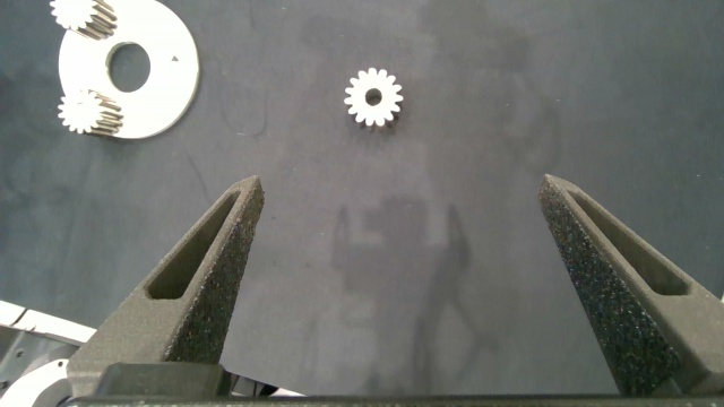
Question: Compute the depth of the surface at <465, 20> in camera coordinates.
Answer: The camera sees the surface at <465, 20> at a depth of 34.1 cm.

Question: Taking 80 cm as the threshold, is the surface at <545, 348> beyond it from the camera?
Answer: No

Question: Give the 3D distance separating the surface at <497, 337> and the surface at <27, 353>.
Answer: The distance from the surface at <497, 337> to the surface at <27, 353> is 54.3 cm.

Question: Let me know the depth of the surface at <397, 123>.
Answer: From the viewpoint of this photo, the surface at <397, 123> is 34.9 cm away.

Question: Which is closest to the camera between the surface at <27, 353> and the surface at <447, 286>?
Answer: Between the surface at <27, 353> and the surface at <447, 286>, the one that comes first in depth is the surface at <447, 286>.

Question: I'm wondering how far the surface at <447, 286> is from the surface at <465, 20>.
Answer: From the surface at <465, 20> to the surface at <447, 286> it is 25.1 cm.

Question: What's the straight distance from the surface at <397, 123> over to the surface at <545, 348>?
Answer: The real-world distance between the surface at <397, 123> and the surface at <545, 348> is approximately 25.7 cm.

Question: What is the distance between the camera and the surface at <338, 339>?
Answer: In this image, the depth of the surface at <338, 339> is roughly 36.1 cm.

